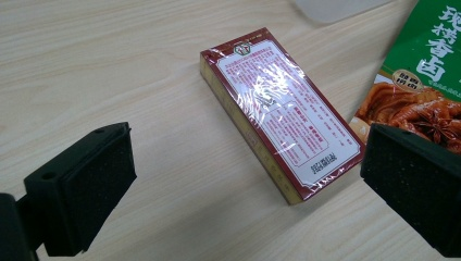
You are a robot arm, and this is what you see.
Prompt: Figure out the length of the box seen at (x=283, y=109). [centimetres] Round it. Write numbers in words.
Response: twelve centimetres

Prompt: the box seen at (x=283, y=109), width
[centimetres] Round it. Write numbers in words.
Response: six centimetres

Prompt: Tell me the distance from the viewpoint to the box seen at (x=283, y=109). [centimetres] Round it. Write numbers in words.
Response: fifteen centimetres

